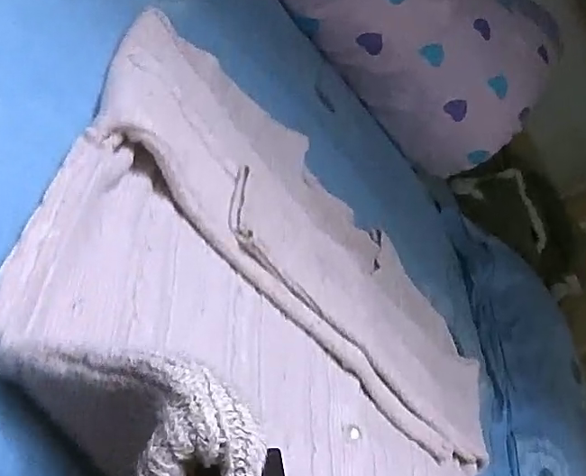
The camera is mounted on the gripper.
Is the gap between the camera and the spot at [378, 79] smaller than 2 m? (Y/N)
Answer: Y
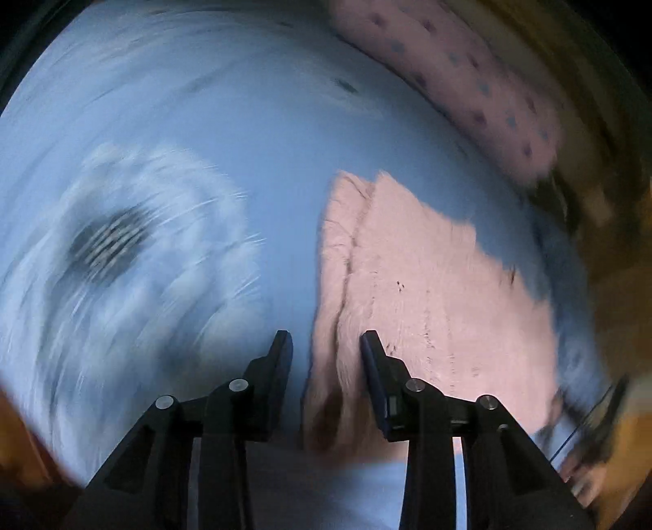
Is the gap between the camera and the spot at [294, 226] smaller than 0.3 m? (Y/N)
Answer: Y
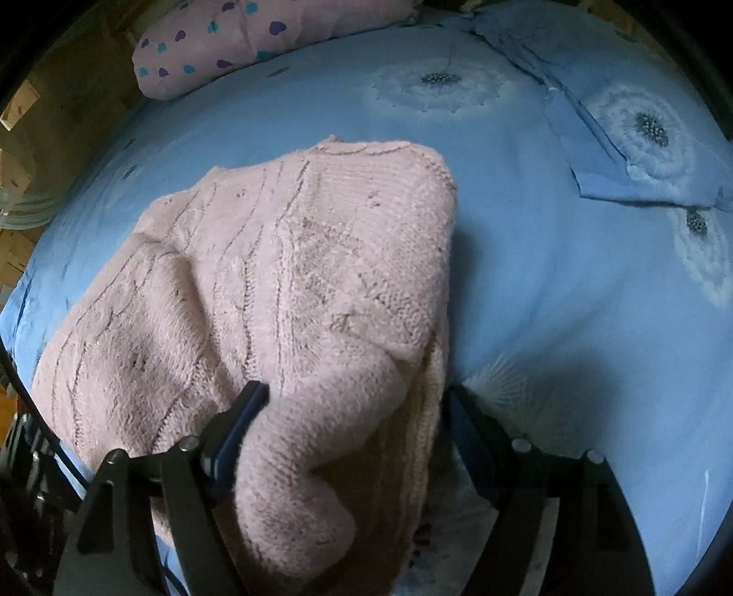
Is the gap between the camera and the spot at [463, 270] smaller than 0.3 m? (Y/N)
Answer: Y
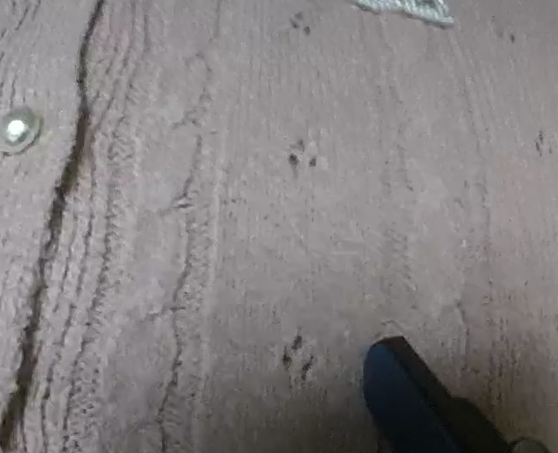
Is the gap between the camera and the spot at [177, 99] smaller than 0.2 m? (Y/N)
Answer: Y
